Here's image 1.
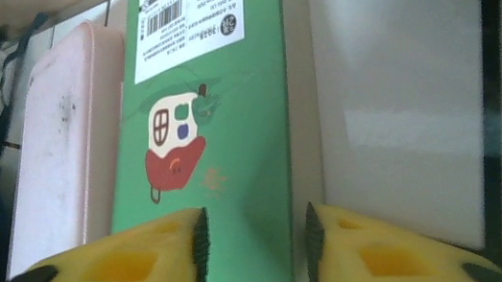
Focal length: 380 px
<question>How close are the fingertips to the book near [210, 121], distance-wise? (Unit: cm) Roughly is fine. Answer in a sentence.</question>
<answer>The separation between the fingertips and the book near [210, 121] measures 4 centimetres.</answer>
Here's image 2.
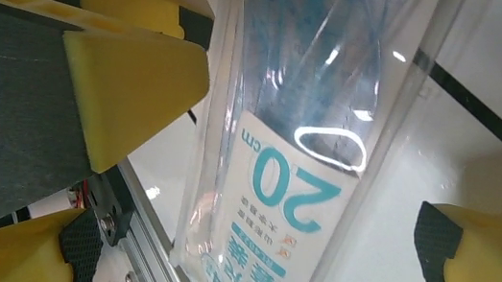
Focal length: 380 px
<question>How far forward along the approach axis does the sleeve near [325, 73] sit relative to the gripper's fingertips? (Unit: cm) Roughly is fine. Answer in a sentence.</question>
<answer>The approach-axis offset between the TCP and the sleeve near [325, 73] is 4 centimetres.</answer>
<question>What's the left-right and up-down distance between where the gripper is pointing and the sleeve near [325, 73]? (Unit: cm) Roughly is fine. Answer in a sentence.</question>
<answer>The gripper is lined up with the sleeve near [325, 73] once it moves 2 centimetres right and 2 centimetres up.</answer>
